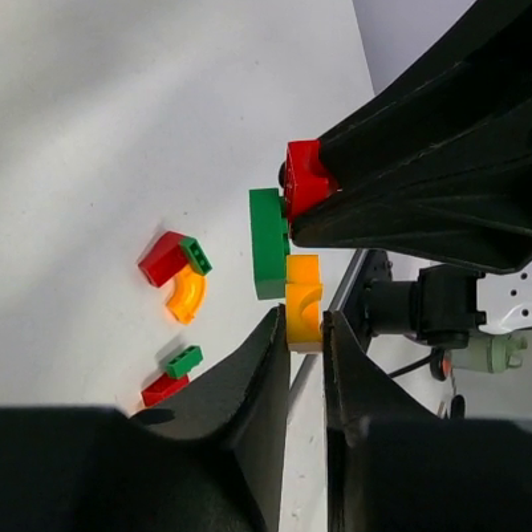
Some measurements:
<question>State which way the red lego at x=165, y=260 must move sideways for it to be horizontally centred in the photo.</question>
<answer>Right.</answer>
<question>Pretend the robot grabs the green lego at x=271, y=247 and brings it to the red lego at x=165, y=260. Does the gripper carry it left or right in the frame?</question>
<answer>Left.</answer>
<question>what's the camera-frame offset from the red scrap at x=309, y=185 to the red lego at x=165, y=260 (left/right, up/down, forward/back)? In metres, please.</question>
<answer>0.090 m to the left, 0.023 m down and 0.150 m forward.</answer>
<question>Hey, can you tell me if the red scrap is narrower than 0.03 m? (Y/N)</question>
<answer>Y.</answer>
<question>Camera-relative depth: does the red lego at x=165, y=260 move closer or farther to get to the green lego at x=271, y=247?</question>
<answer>Closer.</answer>
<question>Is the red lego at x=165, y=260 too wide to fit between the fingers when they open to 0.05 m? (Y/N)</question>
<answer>N.</answer>
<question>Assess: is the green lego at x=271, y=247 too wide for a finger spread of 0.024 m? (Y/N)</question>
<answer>N.</answer>
